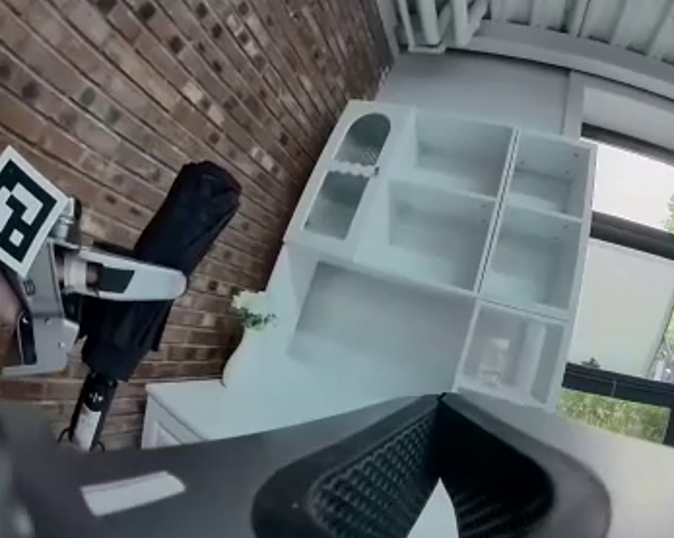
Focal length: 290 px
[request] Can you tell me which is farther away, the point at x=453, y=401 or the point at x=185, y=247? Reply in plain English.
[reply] Looking at the point at x=453, y=401 and the point at x=185, y=247, the one further back is the point at x=185, y=247.
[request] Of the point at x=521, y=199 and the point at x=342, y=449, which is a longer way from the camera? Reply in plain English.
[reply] Of the two, the point at x=521, y=199 and the point at x=342, y=449, the farther is the point at x=521, y=199.
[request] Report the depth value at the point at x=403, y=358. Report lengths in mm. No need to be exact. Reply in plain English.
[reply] In this image, the depth of the point at x=403, y=358 is roughly 1106 millimeters.
